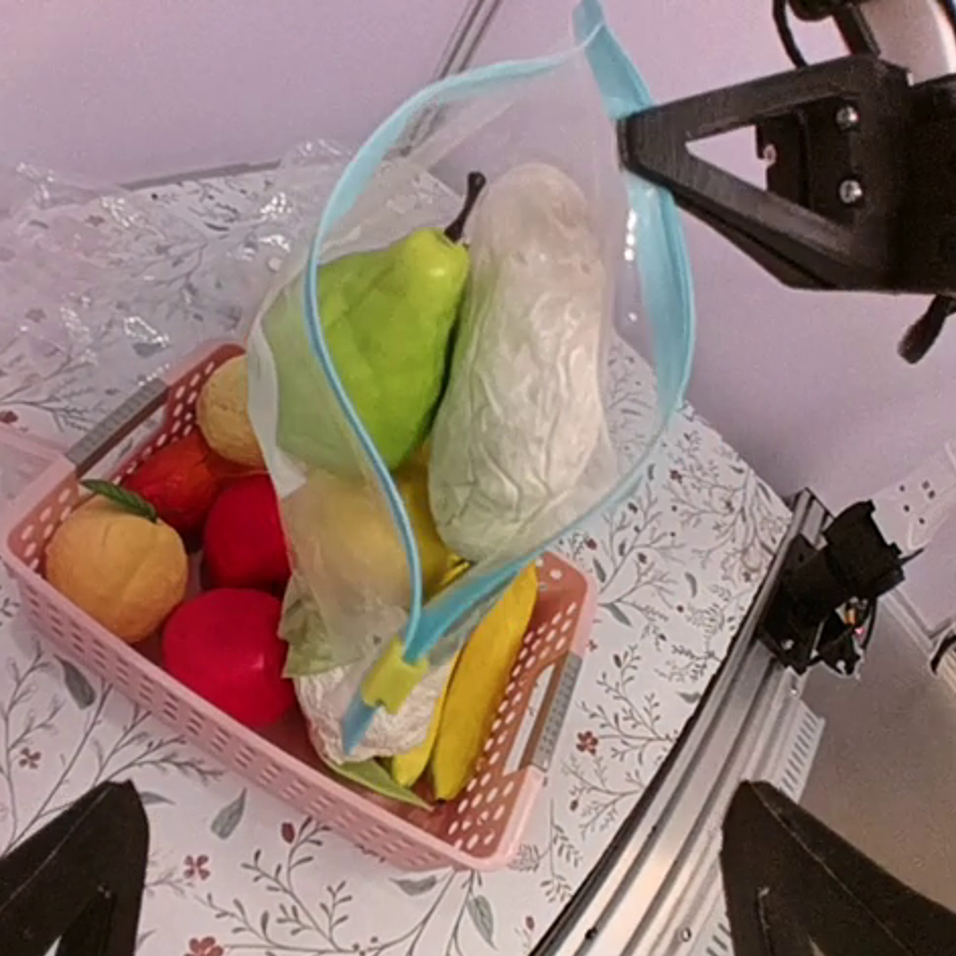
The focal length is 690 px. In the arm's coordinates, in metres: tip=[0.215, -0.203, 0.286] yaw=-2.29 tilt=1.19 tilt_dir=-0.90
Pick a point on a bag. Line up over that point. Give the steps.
Bag: pixel (463, 396)
Going straight down, the gripper lands at: (197, 910)
Gap right in the picture ≈ 0.022 m
Gap up in the picture ≈ 0.127 m
Picture right, in the arm's axes = (cos(yaw), sin(yaw)) = (cos(-2.29), sin(-2.29)) = (-0.659, -0.752)
Picture up, in the arm's axes = (-sin(yaw), cos(yaw)) = (0.752, -0.659)
Move = gap right × picture right + gap up × picture up = 0.022 × (-0.659, -0.752) + 0.127 × (0.752, -0.659) = (0.081, -0.100) m
Target = tip + move = (0.215, -0.203) + (0.081, -0.100) = (0.296, -0.303) m
Length of the move = √(0.081² + (-0.100)²) = 0.129 m
Lined up to begin with (within 0.02 m)? 0.129 ≥ 0.02, so no
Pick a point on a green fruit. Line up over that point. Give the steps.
Green fruit: pixel (386, 303)
Going straight down, the gripper lands at: (197, 910)
Gap right in the picture ≈ -0.009 m, after correcting for the viewing angle (in raw pixels, the point is right of the landing spot)
Gap up in the picture ≈ 0.137 m
Picture right, in the arm's axes = (cos(yaw), sin(yaw)) = (cos(-2.29), sin(-2.29)) = (-0.659, -0.752)
Picture up, in the arm's axes = (-sin(yaw), cos(yaw)) = (0.752, -0.659)
Move = gap right × picture right + gap up × picture up = -0.009 × (-0.659, -0.752) + 0.137 × (0.752, -0.659) = (0.109, -0.084) m
Target = tip + move = (0.215, -0.203) + (0.109, -0.084) = (0.324, -0.287) m
Length of the move = √(0.109² + (-0.084)²) = 0.138 m
Lined up to begin with (within 0.02 m)? 0.138 ≥ 0.02, so no
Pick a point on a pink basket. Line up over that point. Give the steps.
Pink basket: pixel (475, 831)
Going straight down, the gripper lands at: (197, 910)
Gap right in the picture ≈ 0.129 m
Gap up in the picture ≈ 0.052 m
Picture right, in the arm's axes = (cos(yaw), sin(yaw)) = (cos(-2.29), sin(-2.29)) = (-0.659, -0.752)
Picture up, in the arm's axes = (-sin(yaw), cos(yaw)) = (0.752, -0.659)
Move = gap right × picture right + gap up × picture up = 0.129 × (-0.659, -0.752) + 0.052 × (0.752, -0.659) = (-0.046, -0.131) m
Target = tip + move = (0.215, -0.203) + (-0.046, -0.131) = (0.169, -0.334) m
Length of the move = √((-0.046)² + (-0.131)²) = 0.139 m
Lined up to begin with (within 0.02 m)? 0.139 ≥ 0.02, so no
